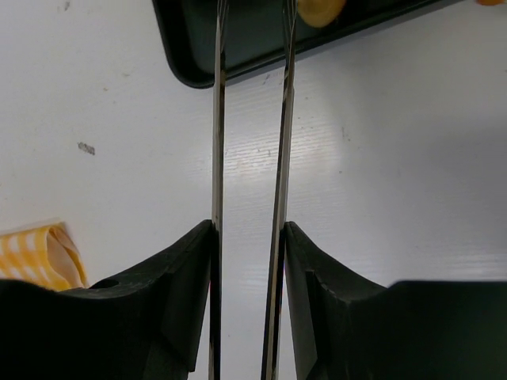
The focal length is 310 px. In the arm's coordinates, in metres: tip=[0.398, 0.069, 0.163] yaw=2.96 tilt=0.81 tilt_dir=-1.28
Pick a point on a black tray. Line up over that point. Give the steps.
Black tray: at (183, 48)
Going straight down, the gripper lands at: (323, 184)
Offset right in the picture ≈ -0.137 m
Offset up in the picture ≈ 0.124 m
Picture right, in the arm's axes = (cos(yaw), sin(yaw)) = (cos(2.96), sin(2.96)) = (-0.984, 0.181)
Picture up, in the arm's axes = (-sin(yaw), cos(yaw)) = (-0.181, -0.984)
Move = offset right · picture right + offset up · picture up = -0.137 · (-0.984, 0.181) + 0.124 · (-0.181, -0.984) = (0.112, -0.147) m
Target = tip + move = (0.398, 0.069) + (0.112, -0.147) = (0.510, -0.078) m
Distance to move = √(0.112² + (-0.147)²) = 0.185 m
Lined up to begin with (within 0.02 m)? 0.185 ≥ 0.02, so no
